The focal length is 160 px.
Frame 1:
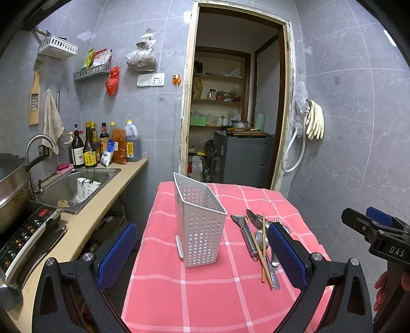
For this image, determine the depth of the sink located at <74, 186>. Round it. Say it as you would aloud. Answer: twenty-six inches
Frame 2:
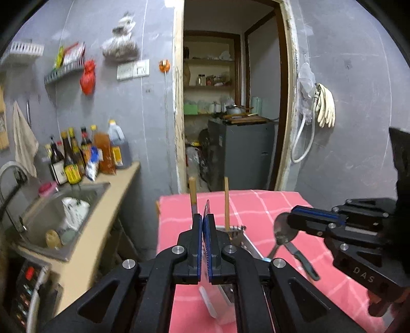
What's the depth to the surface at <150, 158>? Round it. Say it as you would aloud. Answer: thirty-three inches
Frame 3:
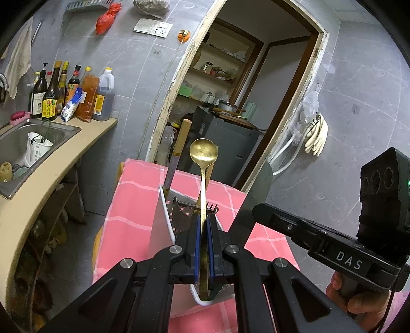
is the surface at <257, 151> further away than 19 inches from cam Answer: yes
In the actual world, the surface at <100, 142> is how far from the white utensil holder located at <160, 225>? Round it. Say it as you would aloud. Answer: thirty-two inches
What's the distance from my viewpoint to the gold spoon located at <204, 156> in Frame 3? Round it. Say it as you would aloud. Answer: six inches
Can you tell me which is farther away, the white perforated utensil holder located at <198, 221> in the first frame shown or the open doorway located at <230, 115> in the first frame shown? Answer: the open doorway
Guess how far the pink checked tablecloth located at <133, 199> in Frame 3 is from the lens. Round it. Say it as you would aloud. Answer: twelve inches
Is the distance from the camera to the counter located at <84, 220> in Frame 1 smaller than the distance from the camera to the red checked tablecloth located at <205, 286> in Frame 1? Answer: no
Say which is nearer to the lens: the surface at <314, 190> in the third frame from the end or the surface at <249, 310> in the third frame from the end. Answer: the surface at <249, 310> in the third frame from the end
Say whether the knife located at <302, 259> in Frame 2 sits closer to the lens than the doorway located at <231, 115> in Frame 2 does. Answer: yes
